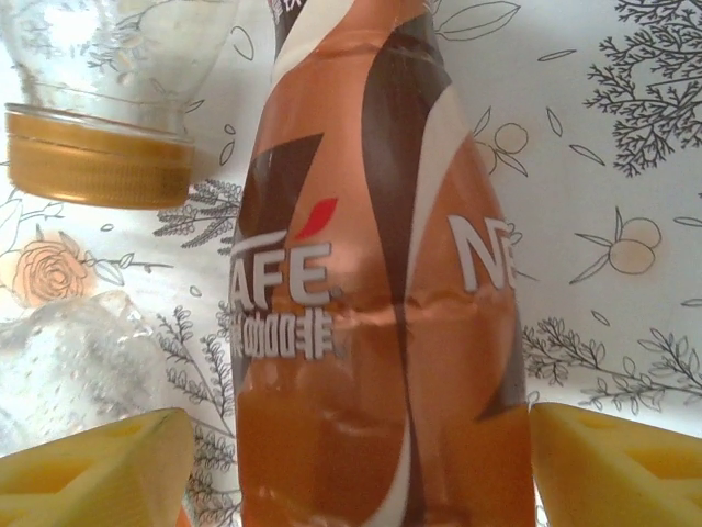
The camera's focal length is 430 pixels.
[request] To get the gold cap at (67,161) to the orange-capped bottle, which way does it have to go in the frame: down or up?
[reply] down
[request] If the robot picked up the gold cap at (67,161), which horizontal direction would it need to carry it to reach the orange-capped bottle?
[reply] right
